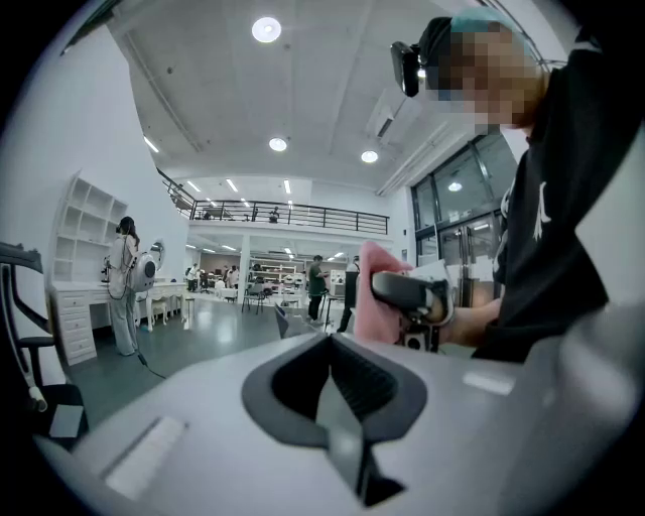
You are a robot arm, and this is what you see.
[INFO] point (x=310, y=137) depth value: 4.6 m
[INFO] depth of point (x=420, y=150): 3.4 m
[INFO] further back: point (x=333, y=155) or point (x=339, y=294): point (x=333, y=155)
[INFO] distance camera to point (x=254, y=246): 5.9 m
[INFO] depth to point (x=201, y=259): 6.3 m
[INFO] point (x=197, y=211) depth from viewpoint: 5.1 m
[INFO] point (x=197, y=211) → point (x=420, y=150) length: 8.4 m
